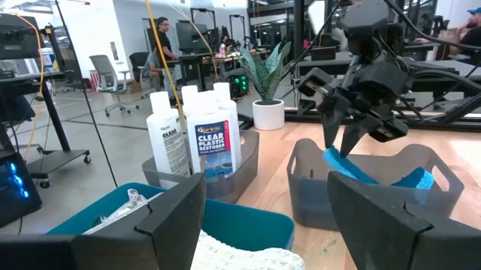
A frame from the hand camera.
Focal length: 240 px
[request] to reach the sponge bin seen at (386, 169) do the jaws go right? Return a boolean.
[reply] True
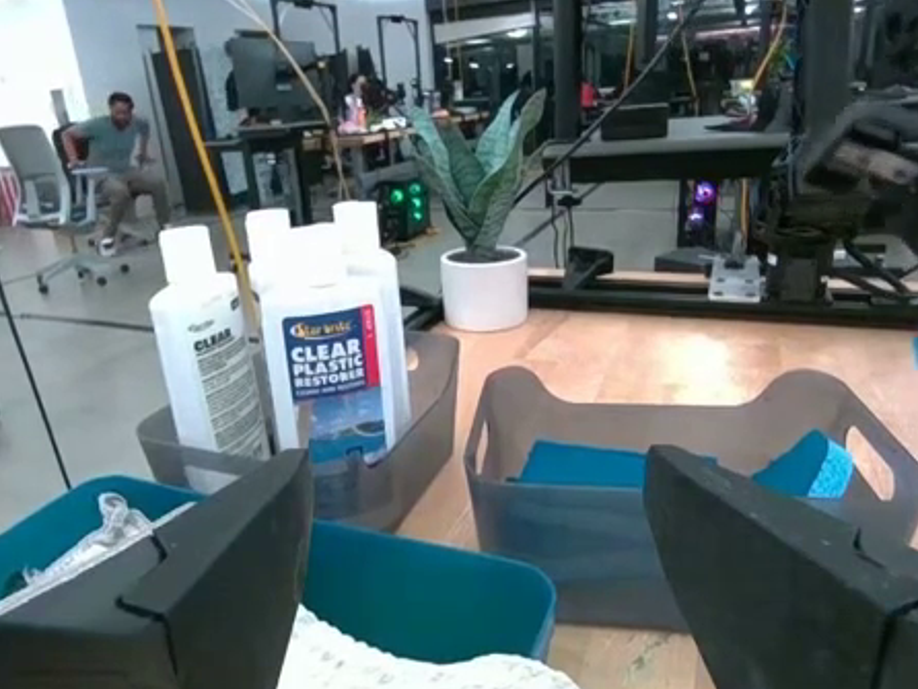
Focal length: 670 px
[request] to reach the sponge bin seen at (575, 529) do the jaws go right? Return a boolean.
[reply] True
